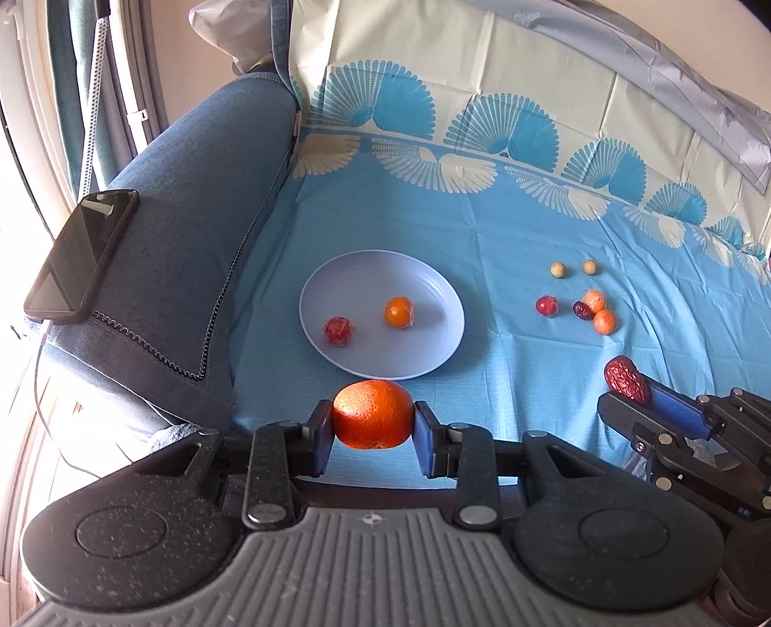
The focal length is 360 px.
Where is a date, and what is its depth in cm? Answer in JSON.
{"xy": [627, 379], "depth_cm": 15.0}
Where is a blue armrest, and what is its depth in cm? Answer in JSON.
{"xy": [193, 241], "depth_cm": 33.4}
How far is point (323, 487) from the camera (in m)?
0.33
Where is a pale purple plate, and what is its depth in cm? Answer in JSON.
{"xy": [366, 347], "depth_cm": 41.2}
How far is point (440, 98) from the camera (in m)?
0.63
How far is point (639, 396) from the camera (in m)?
0.14
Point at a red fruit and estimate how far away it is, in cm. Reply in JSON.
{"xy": [338, 329], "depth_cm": 39.8}
